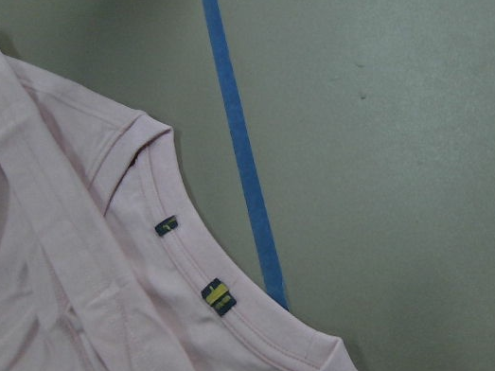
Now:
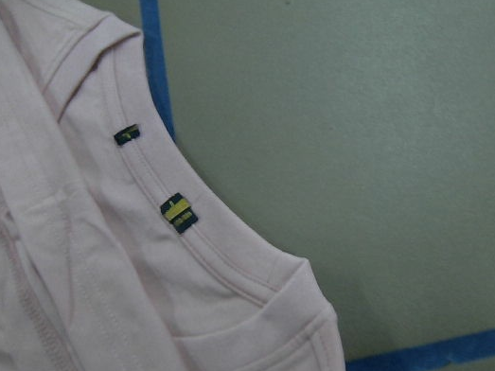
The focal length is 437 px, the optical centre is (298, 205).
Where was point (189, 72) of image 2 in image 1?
[277, 169]
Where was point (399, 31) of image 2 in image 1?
[473, 121]
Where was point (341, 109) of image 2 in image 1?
[424, 201]
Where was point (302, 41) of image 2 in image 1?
[380, 134]
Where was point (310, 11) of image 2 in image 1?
[386, 104]
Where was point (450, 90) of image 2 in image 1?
out of view
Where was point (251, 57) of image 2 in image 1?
[334, 152]
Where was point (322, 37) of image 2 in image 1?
[399, 129]
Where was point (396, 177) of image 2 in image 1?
[484, 268]
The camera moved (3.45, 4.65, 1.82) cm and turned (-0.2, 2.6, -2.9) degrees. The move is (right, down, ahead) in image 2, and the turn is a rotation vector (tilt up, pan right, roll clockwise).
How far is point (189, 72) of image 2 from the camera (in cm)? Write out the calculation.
In image 1: (277, 169)
Lens distortion: small
With the camera's turn undone = (277, 169) rotated by (0.2, -2.6, 2.9) degrees = (259, 166)
Disparity in y = 166 − 72 = 94 px
Pixels from centre = 166 − 205 = -39 px
Depth = (focal length × move down − pixels from centre × move ahead) / disparity = (437 × 4.65 − (-39) × 1.82) / 94 = (2032.05 − (-70.98)) / 94 = 2103.03 / 94 = 22.4 cm
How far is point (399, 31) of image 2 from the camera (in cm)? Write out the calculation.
In image 1: (473, 121)
Lens distortion: small
With the camera's turn undone = (473, 121) rotated by (0.2, -2.6, 2.9) degrees = (454, 129)
Disparity in y = 129 − 31 = 98 px
Pixels from centre = 129 − 205 = -76 px
Depth = (focal length × move down − pixels from centre × move ahead) / disparity = (437 × 4.65 − (-76) × 1.82) / 98 = (2032.05 − (-138.32)) / 98 = 2170.37 / 98 = 22.1 cm
